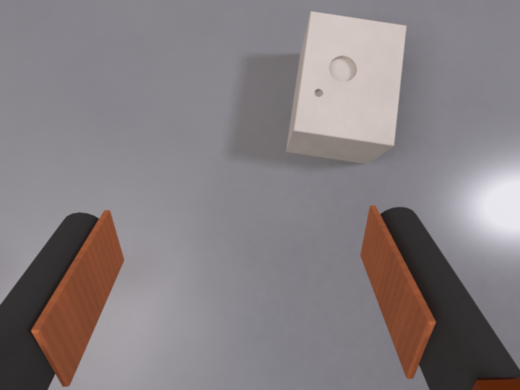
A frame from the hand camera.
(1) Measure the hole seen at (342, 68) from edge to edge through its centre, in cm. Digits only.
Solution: 1.5
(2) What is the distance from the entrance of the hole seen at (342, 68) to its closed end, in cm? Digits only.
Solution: 0.3
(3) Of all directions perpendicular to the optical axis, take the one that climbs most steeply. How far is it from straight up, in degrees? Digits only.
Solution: 82
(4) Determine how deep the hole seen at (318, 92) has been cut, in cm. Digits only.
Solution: 0.3
